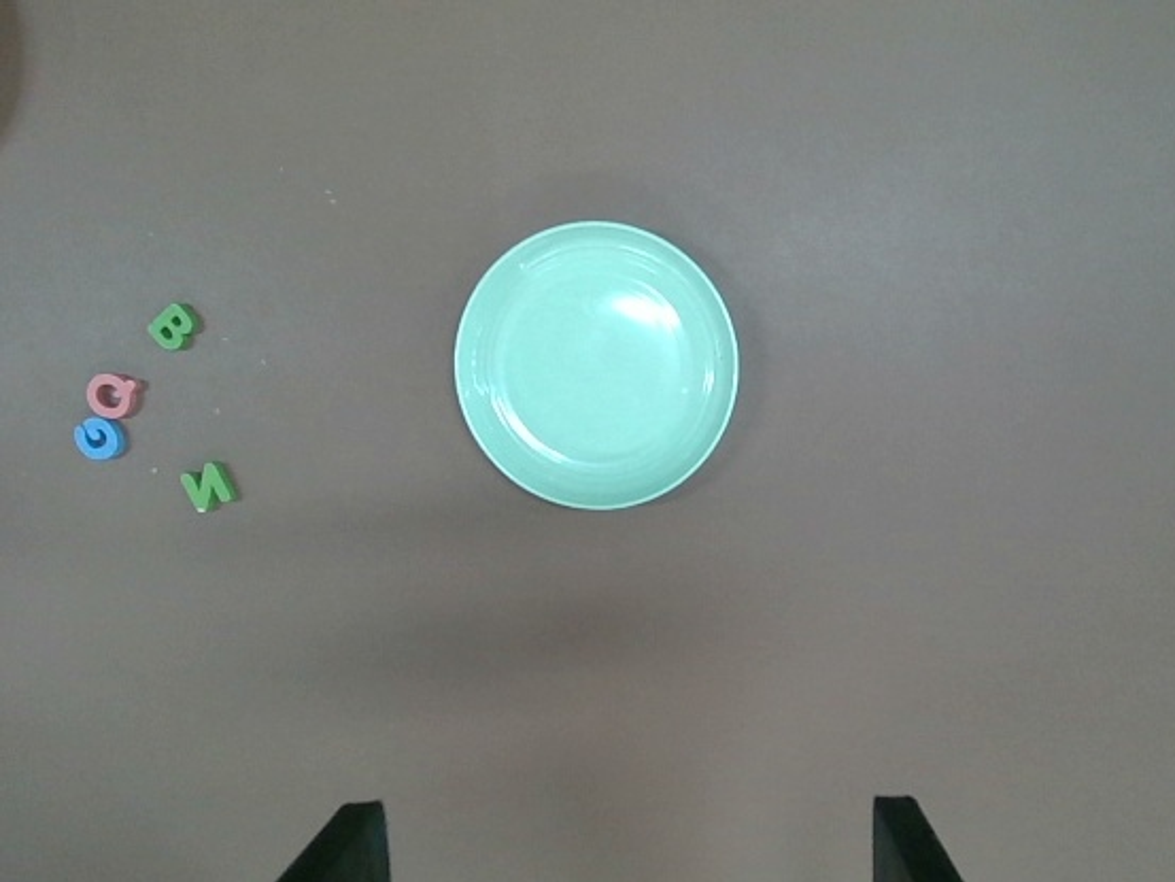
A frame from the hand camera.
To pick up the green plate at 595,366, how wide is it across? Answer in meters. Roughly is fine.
Roughly 0.20 meters
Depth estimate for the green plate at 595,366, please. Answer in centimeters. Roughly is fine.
Roughly 60 centimeters
